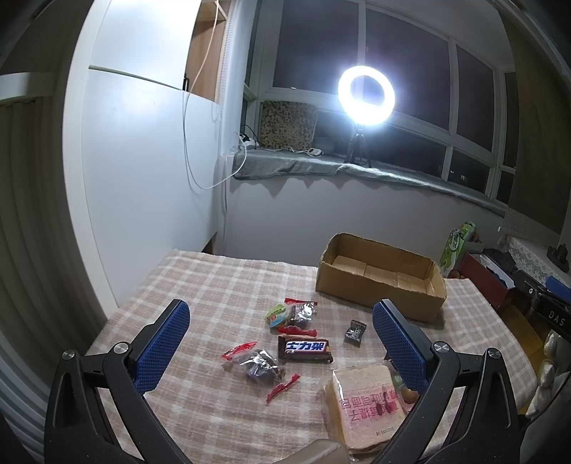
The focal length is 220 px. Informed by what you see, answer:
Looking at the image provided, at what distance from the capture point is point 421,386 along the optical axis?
0.176ft

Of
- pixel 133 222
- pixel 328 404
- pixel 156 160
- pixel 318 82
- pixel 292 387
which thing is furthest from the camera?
pixel 318 82

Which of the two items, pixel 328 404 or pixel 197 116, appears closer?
pixel 328 404

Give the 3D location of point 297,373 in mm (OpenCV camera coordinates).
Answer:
(20, 177, 247)

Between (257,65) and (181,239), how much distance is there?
1.34m

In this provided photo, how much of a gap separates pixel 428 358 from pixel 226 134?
918 millimetres

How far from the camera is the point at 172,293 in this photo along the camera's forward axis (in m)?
0.36

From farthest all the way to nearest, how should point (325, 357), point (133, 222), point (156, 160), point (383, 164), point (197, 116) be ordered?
1. point (383, 164)
2. point (197, 116)
3. point (156, 160)
4. point (133, 222)
5. point (325, 357)

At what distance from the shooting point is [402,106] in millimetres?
1277

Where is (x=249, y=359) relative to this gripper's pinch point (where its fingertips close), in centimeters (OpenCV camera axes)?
(-3.9, 11.4, 10.6)

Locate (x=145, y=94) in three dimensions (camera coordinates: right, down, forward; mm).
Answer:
(-256, -269, 288)

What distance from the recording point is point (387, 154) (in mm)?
1434

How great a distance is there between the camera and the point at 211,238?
2.993 feet

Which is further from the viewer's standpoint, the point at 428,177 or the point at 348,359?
the point at 428,177

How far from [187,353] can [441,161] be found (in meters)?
2.04

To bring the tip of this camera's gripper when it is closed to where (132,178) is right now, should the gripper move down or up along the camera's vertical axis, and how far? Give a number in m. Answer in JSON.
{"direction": "up", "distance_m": 0.141}

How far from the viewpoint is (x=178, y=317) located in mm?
91

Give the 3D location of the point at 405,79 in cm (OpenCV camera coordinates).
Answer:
(95.8, -122.7, 117.1)

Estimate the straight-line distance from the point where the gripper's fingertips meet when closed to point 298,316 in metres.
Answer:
0.20

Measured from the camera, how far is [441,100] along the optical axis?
3.915 ft

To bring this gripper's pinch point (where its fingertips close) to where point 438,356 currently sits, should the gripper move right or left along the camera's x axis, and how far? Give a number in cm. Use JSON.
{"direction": "right", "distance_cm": 5.7}

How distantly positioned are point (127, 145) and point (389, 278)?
602mm

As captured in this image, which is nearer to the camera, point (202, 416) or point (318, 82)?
point (202, 416)

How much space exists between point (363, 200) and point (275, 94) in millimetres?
1013

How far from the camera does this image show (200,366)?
237mm

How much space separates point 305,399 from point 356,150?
0.99 m

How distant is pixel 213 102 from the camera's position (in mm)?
627
